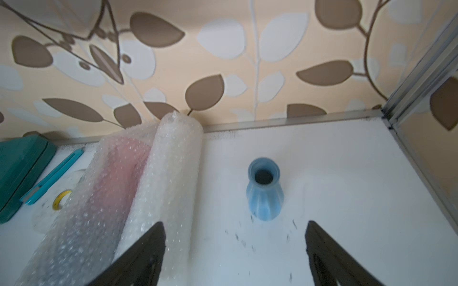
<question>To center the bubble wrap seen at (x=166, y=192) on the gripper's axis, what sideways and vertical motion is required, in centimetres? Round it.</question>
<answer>Shift 10 centimetres to the left and 9 centimetres down.</answer>
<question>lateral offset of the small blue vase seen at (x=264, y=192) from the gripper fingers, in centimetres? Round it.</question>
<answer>Just about 4 centimetres to the right.</answer>
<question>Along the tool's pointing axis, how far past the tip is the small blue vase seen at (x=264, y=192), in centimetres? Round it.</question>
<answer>The small blue vase seen at (x=264, y=192): 9 centimetres.</answer>
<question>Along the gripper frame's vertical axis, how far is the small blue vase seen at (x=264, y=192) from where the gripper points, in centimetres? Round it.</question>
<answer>You'd move 6 centimetres down.</answer>
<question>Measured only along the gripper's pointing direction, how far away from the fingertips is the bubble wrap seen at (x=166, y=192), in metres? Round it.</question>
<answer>0.12 metres ahead.</answer>
